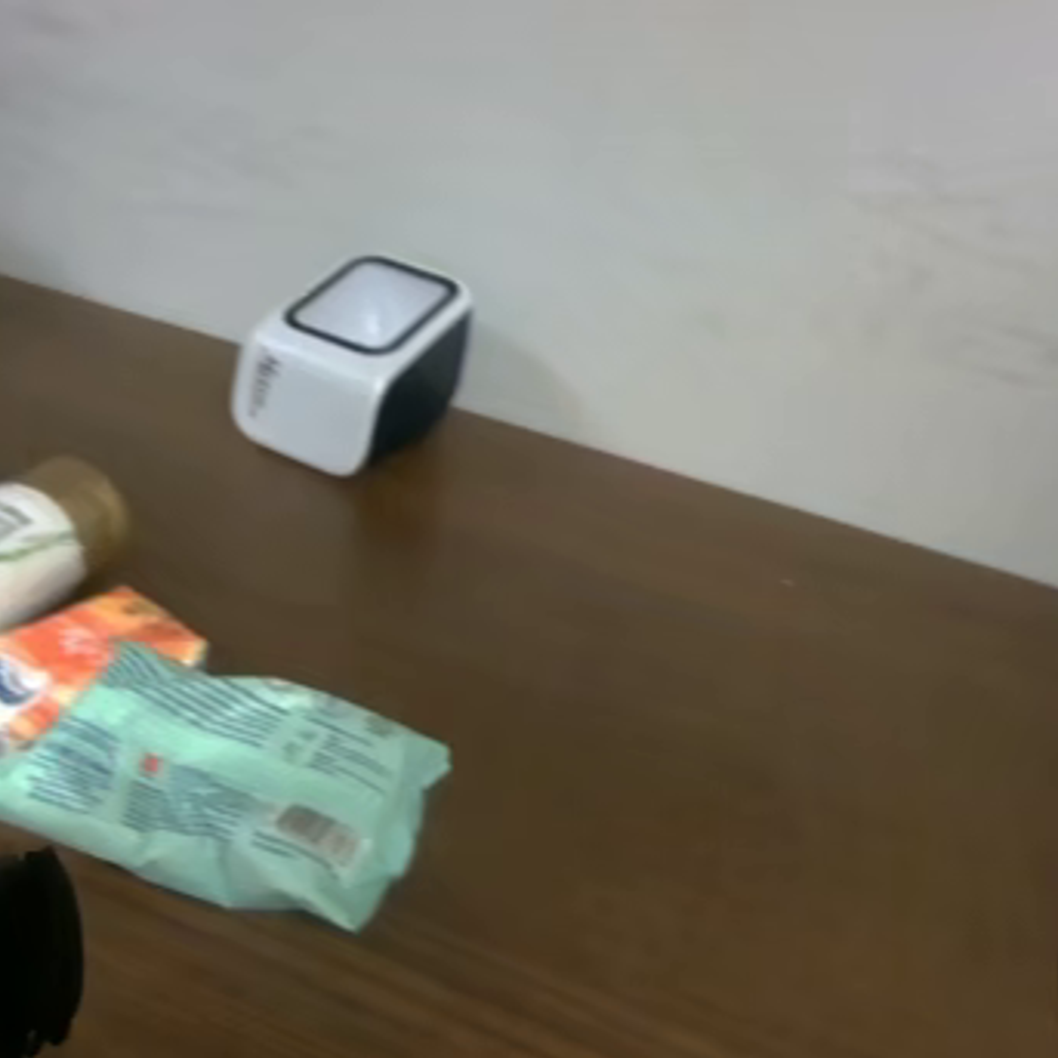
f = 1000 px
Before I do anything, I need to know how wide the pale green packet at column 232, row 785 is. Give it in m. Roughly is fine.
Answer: 0.06 metres.
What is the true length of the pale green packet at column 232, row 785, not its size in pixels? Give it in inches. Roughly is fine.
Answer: 4 inches.
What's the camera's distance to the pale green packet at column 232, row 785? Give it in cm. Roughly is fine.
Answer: 29 centimetres.
